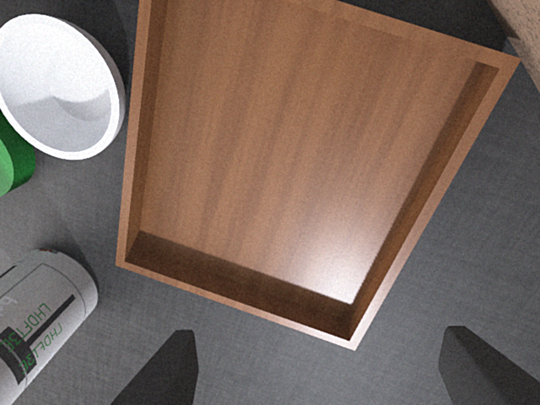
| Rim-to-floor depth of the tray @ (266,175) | 1.8 cm |
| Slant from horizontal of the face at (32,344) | 90° |
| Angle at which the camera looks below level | 61° |
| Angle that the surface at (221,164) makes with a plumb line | 90° |
